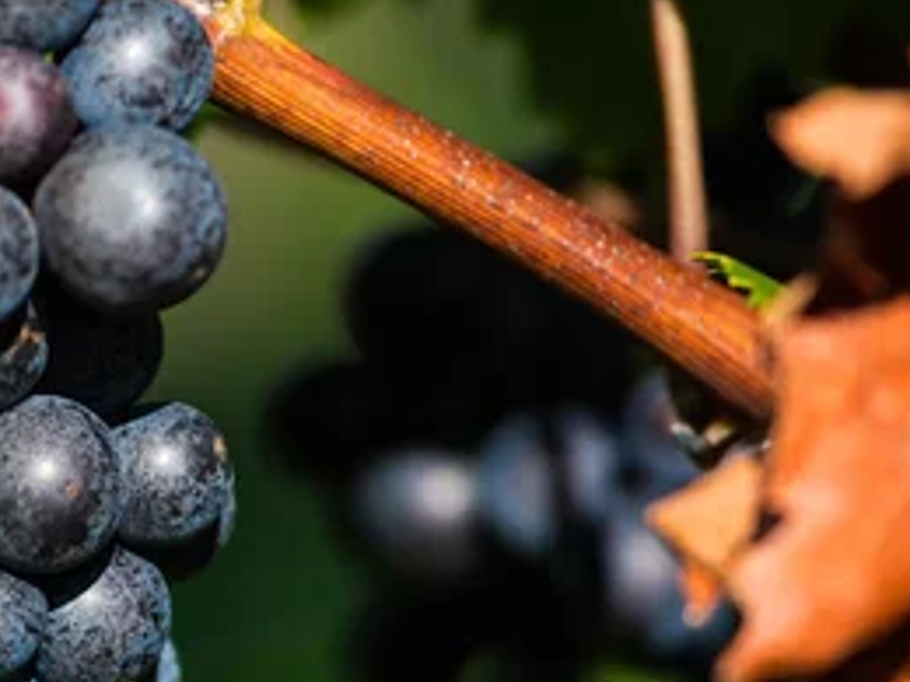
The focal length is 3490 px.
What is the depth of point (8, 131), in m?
0.28
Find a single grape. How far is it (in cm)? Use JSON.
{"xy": [131, 222], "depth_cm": 27.5}
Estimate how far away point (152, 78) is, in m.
0.28
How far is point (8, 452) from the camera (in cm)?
28.7
